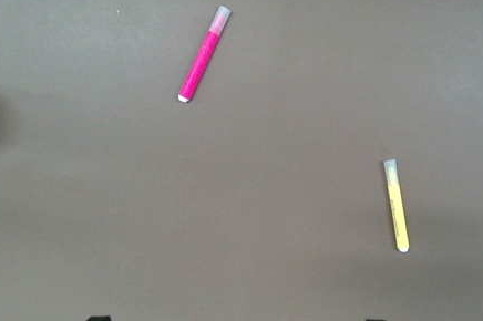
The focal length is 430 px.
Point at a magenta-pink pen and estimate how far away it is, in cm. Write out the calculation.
Location: (207, 47)
Endpoints: (182, 100), (225, 8)
Size in the image = √((225 - 182)² + (100 - 8)²) = 102 px
Physical size ≈ 13.3 cm
Depth = focal length · physical size / size in the image = 430 · 13.3 / 102 = 56.1 cm
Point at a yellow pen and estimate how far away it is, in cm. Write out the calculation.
Location: (390, 165)
Endpoints: (389, 161), (404, 251)
Size in the image = √((404 - 389)² + (251 - 161)²) = 91 px
Physical size ≈ 13.2 cm
Depth = focal length · physical size / size in the image = 430 · 13.2 / 91 = 62.4 cm
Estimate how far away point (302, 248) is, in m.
0.616
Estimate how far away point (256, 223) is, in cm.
61.0
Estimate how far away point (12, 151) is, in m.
0.598
